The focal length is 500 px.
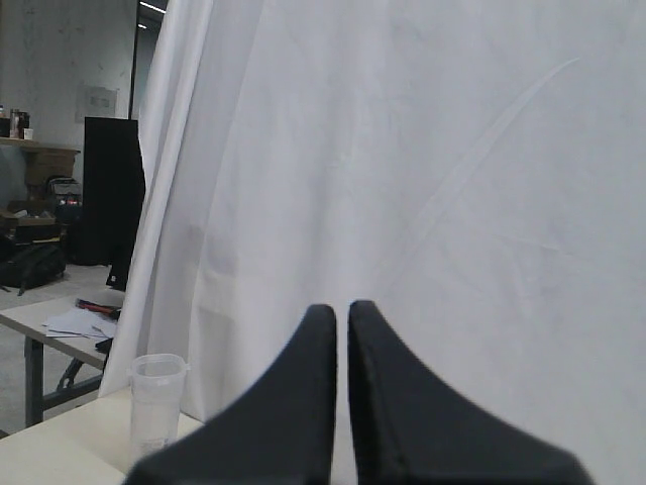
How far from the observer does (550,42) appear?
658mm

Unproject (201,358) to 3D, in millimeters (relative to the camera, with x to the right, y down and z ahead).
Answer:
(-220, 248, 912)

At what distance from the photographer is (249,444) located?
0.06 m

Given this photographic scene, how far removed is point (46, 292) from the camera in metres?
3.43

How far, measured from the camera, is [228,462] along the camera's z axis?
5.5 cm

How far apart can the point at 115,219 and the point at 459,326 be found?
36.81 inches

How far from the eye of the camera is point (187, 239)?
0.91 metres

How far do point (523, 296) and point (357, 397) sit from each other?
0.64 meters

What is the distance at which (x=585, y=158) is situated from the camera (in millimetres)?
636

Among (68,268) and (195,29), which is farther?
(68,268)

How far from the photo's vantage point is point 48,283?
11.781 feet

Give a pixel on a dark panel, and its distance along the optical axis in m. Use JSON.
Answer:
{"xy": [111, 192], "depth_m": 1.275}

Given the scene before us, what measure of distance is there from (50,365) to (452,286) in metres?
1.65

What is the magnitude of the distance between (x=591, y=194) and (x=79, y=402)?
4.658 feet

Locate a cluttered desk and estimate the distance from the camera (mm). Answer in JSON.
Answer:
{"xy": [45, 325], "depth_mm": 1248}

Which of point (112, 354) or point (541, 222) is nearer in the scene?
point (541, 222)

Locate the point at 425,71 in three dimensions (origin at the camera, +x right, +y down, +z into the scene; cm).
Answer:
(15.2, -22.3, 73.6)

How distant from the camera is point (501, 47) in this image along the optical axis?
2.255 ft

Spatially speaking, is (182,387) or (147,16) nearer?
(182,387)
